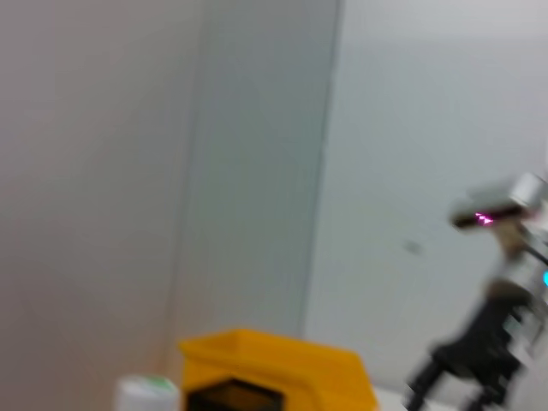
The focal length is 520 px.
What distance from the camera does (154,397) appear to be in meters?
0.284

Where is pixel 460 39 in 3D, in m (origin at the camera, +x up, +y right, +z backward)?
(0.303, 0.346, -0.949)

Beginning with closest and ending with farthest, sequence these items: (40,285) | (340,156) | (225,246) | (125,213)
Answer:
(40,285)
(125,213)
(225,246)
(340,156)

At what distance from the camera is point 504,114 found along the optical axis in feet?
2.970

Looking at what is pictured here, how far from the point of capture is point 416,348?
93.7 cm

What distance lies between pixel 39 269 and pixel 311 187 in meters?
0.594

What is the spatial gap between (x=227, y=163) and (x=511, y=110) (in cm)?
50.2

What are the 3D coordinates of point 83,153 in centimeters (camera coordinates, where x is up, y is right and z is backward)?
(5.8, -19.7, -56.1)

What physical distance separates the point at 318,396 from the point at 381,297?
1.479 feet

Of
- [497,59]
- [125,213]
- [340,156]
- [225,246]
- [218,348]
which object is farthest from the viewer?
[340,156]

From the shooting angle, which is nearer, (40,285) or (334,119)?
(40,285)

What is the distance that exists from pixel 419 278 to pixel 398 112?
313 millimetres

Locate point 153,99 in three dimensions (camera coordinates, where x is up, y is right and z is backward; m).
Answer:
(0.133, -0.141, -0.643)

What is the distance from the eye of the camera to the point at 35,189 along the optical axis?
20.35 inches

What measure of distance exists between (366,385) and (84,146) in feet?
1.446

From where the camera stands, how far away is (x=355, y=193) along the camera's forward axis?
1.015m

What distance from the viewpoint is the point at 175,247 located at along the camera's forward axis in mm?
697

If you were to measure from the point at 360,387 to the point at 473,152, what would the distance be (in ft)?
1.584

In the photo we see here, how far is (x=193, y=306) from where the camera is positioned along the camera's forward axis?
0.739m

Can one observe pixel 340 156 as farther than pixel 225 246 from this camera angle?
Yes

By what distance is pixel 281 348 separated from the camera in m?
0.714

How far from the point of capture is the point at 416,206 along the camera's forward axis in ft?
3.147

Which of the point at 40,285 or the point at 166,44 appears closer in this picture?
the point at 40,285
